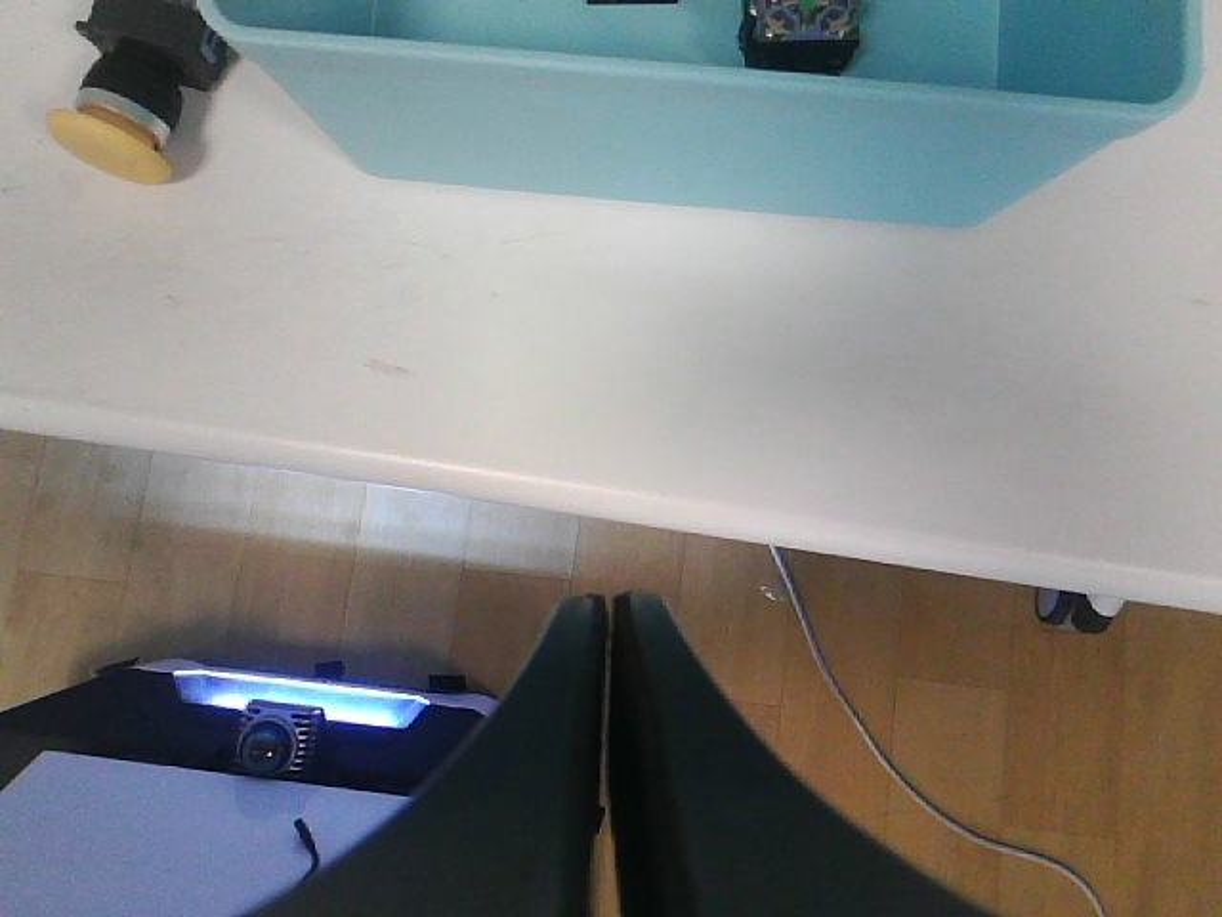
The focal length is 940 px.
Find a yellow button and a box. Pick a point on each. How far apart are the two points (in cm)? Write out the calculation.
Yellow button: pixel (121, 148), depth ~ 31.1 cm
Box: pixel (969, 100), depth ~ 22.4 cm
Offset across the image ~ 24.5 cm
Depth offset = 31.1 - 22.4 = 8.7 cm
Total distance = sqrt(offset across the image**2 + depth offset**2) = sqrt(24.5**2 + 8.7**2) = 26.0 cm
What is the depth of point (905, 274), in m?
0.332
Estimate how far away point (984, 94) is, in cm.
22.3
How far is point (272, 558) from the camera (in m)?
1.109
